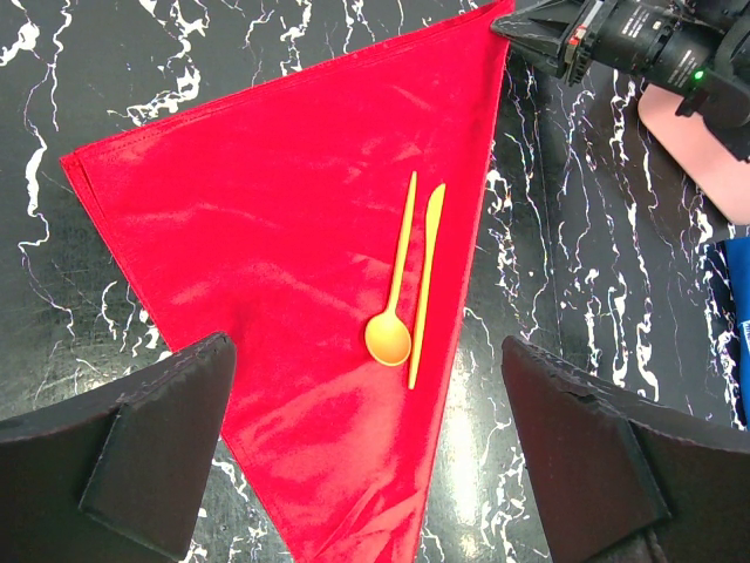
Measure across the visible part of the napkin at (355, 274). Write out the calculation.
Real size ≈ 36.4 cm
Opposite edges: (285, 77), (430, 485)
Apparent size = √((430 - 285)² + (485 - 77)²) = 433 px
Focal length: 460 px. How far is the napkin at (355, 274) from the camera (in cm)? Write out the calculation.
Depth = focal length · real size / apparent size = 460 · 36.4 / 433 = 38.7 cm
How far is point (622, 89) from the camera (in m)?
0.545
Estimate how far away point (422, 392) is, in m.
0.388
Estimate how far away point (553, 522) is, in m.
0.108
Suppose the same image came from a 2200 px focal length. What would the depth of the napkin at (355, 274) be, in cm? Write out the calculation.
Depth = focal length · real size / apparent size = 2200 · 36.4 / 433 = 184.9 cm
